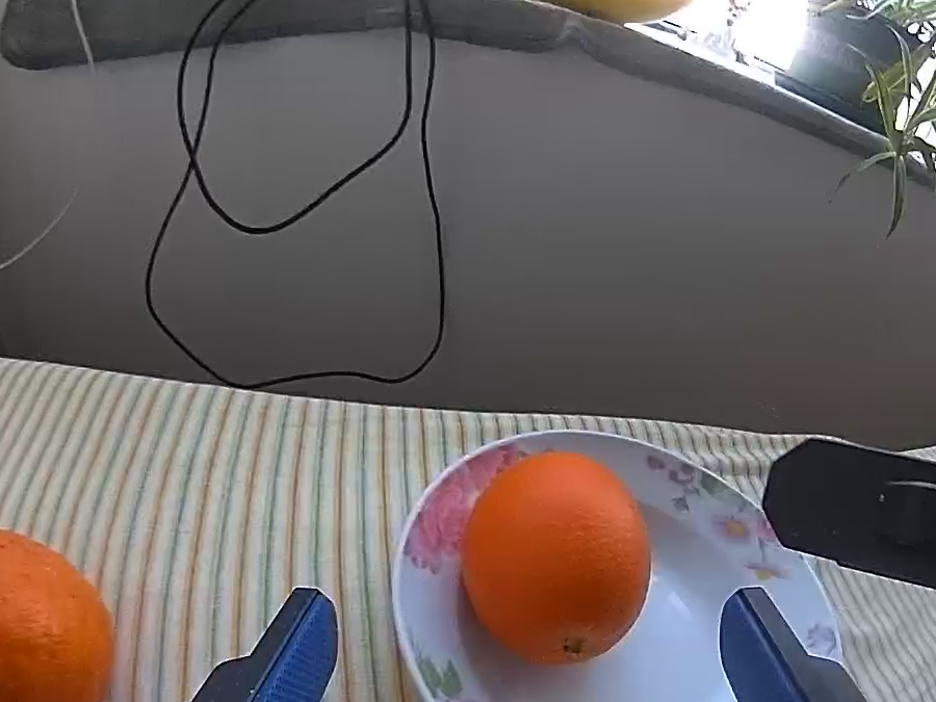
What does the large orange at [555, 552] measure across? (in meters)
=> 0.062 m
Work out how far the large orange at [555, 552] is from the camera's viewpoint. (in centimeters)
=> 19.2 cm
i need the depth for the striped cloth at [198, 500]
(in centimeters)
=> 23.6 cm
